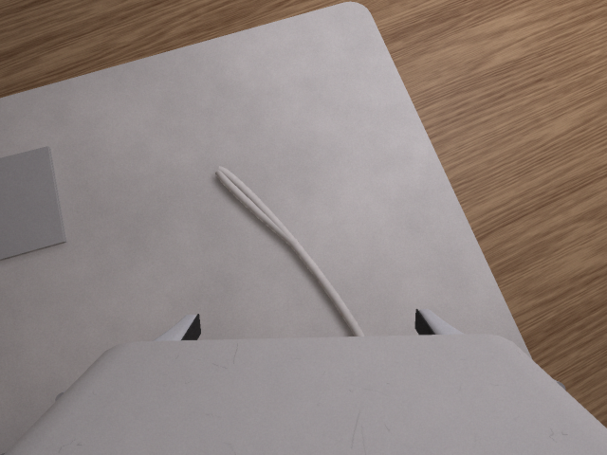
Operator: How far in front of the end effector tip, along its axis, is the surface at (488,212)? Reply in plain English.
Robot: The gripper's remaining advance to be level with the surface at (488,212) is 9.0 centimetres.
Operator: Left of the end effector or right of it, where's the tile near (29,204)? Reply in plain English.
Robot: The side of the gripper that the tile near (29,204) is on is the left.
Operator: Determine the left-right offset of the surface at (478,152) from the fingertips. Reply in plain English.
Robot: Measured left/right from the fingertips, the surface at (478,152) sits 12.7 centimetres right.
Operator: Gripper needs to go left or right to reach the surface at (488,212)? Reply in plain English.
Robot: To center on the surface at (488,212), the arm must translate right.
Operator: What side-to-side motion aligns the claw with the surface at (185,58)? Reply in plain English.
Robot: Measured sideways from the fingers, the position of the surface at (185,58) is 9.1 centimetres left.
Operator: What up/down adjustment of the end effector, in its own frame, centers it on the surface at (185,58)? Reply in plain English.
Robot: In the gripper frame, the vertical correction needed to align with the surface at (185,58) is 14.6 centimetres up.
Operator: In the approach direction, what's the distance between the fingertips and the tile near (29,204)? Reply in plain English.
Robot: The fingertips would draw even with the tile near (29,204) after a forward move of 7.8 centimetres.
